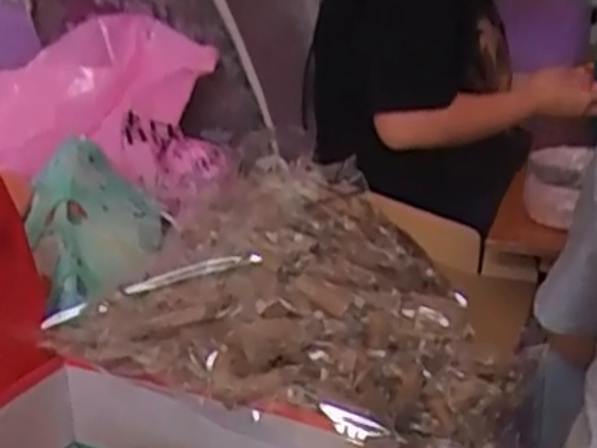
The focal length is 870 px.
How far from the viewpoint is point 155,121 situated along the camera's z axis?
123.1 cm

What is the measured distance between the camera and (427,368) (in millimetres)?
767

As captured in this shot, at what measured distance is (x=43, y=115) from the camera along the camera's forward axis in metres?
1.17

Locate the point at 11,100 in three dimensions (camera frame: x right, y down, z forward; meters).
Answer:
(-0.395, -0.170, 1.193)

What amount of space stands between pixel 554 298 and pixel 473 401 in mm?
148

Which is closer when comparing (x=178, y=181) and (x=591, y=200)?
(x=591, y=200)

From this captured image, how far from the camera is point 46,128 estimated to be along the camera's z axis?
1166mm

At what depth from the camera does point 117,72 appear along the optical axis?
48.38 inches

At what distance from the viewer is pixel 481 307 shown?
3.878ft

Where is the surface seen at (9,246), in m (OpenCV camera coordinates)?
(-0.257, 0.020, 0.771)

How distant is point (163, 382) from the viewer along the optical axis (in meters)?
0.71

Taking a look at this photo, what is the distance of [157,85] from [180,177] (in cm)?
20.7

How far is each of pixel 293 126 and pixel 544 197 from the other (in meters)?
0.41

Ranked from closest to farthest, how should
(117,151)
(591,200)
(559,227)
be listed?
1. (591,200)
2. (559,227)
3. (117,151)

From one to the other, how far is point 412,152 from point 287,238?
0.44m

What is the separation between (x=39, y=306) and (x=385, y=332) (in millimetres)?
310

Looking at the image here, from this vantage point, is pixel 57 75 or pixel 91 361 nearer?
pixel 91 361

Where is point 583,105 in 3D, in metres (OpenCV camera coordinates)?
(0.394, -0.164, 1.197)

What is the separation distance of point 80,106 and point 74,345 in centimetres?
51.1

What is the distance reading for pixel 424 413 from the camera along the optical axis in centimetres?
76.6

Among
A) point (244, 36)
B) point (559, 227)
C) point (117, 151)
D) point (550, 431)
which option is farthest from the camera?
point (244, 36)

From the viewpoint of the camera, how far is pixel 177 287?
78.9 cm

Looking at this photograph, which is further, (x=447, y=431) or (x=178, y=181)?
(x=178, y=181)
